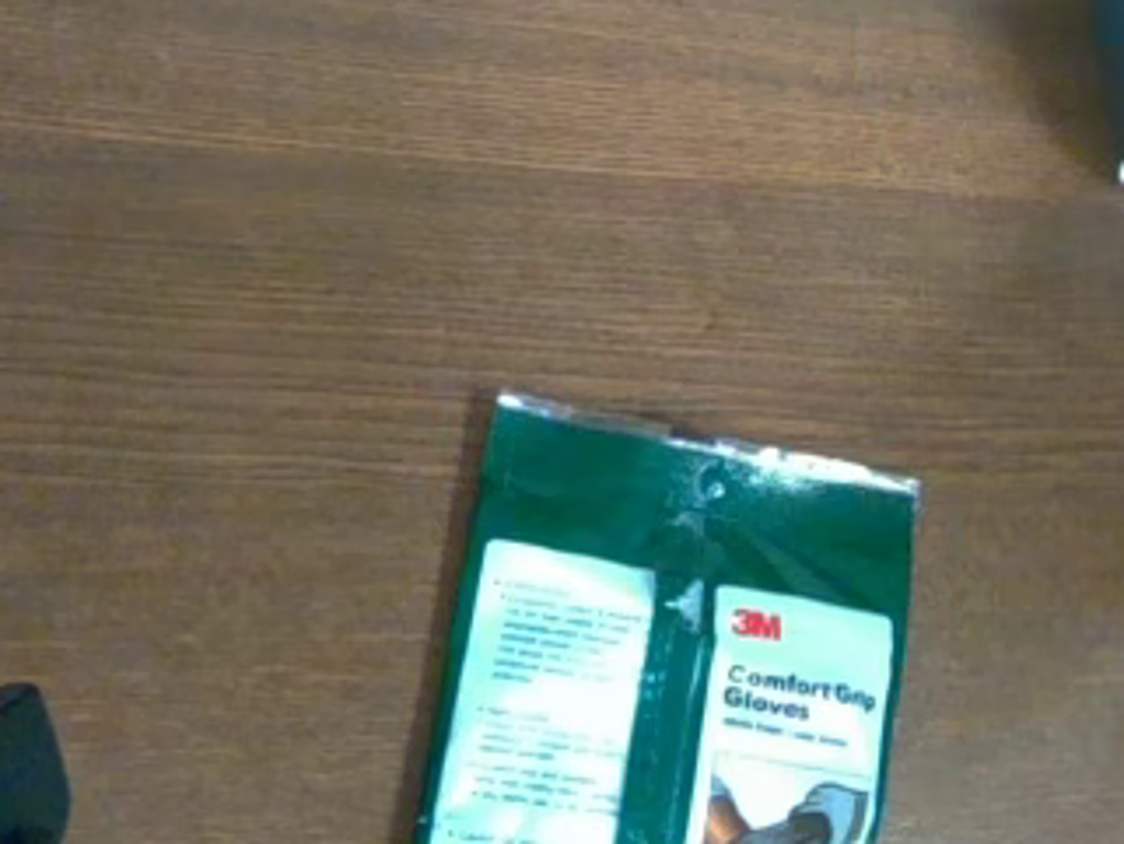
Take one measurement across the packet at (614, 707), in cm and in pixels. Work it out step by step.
Physical size: about 13.4 cm
Endpoints: (446, 679), (884, 752)
Size in the image = sqrt((884 - 446)^2 + (752 - 679)^2) = 444 px
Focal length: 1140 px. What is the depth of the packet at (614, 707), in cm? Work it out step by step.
Distance = focal length * physical size / size in the image = 1140 * 13.4 / 444 = 34.4 cm
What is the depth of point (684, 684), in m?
0.34
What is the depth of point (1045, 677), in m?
0.37
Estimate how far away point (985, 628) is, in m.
0.37
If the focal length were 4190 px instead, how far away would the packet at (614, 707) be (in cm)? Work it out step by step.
Distance = focal length * physical size / size in the image = 4190 * 13.4 / 444 = 126.5 cm
